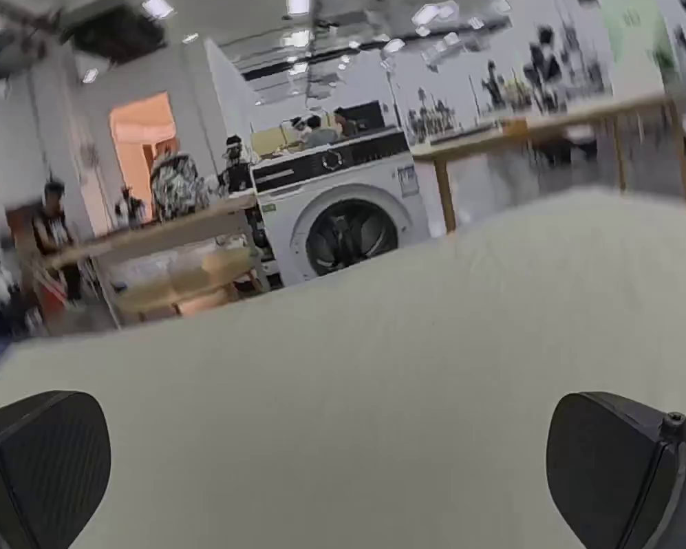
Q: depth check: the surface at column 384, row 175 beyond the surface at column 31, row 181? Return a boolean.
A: false
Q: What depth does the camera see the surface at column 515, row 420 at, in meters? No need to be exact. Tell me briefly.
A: Estimated at 0.4m.
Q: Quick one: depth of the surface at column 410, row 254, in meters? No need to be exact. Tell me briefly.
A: 0.9m, roughly.
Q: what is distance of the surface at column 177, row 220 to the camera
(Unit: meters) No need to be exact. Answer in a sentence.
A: I'd say 1.4m.
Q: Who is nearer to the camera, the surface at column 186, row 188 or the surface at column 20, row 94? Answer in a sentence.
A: The surface at column 186, row 188 is closer to the camera.
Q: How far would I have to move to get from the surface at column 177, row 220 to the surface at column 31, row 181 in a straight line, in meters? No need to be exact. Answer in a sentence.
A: The distance is about 5.4m.
